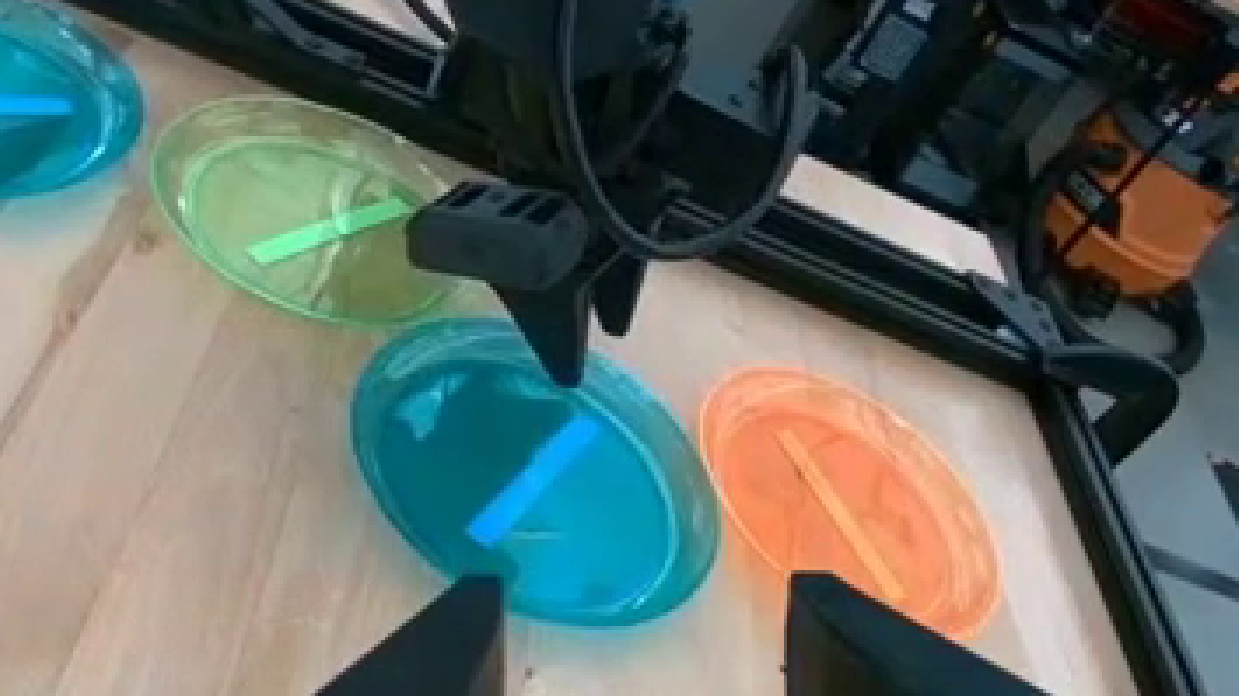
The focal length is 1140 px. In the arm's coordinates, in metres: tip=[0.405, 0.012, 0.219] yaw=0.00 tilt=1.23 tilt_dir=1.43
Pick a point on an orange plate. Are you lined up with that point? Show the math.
Orange plate: pixel (848, 501)
Going straight down, the gripper lands: below the image
Gap right in the image ≈ 0.236 m
Gap up in the image ≈ 0.302 m
Image right, in the arm's axes = (cos(yaw), sin(yaw)) = (cos(0.00), sin(0.00)) = (1.000, 0.000)
Image up, in the arm's axes = (-sin(yaw), cos(yaw)) = (0.000, 1.000)
Move = gap right · image right + gap up · image up = 0.236 · (1.000, 0.000) + 0.302 · (0.000, 1.000) = (0.236, 0.302) m
New position = tip + move = (0.405, 0.012) + (0.236, 0.302) = (0.641, 0.314) m
Length of the move = √(0.236² + 0.302²) = 0.383 m
Lined up (within 0.02 m)? 0.383 ≥ 0.02, so no
